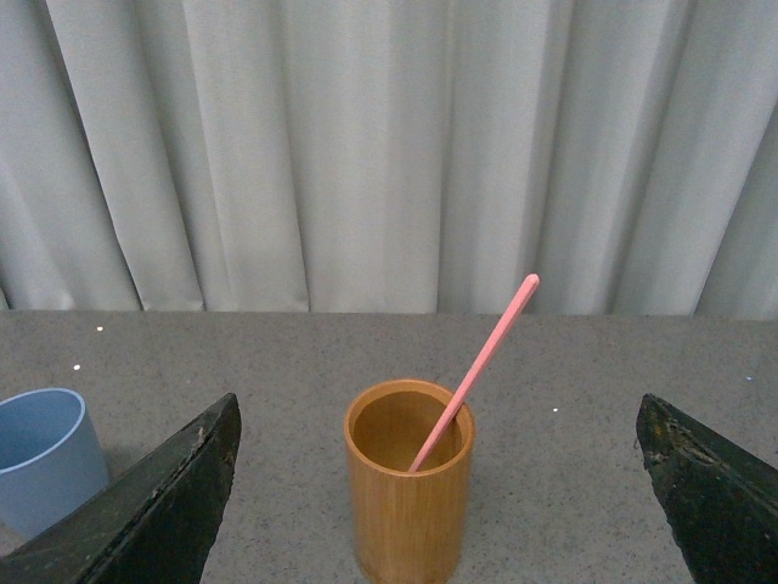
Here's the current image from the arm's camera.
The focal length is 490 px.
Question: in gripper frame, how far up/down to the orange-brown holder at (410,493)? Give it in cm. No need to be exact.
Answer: 16 centimeters down

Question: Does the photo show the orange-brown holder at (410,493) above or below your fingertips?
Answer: below

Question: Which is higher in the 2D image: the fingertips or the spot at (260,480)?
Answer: the fingertips

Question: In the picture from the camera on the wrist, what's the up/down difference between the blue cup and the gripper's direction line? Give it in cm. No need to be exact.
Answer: 18 centimeters down

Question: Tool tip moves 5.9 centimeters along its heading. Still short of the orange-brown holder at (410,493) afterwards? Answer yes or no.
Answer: yes

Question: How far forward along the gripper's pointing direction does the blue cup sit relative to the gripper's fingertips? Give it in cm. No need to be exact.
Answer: about 14 centimeters

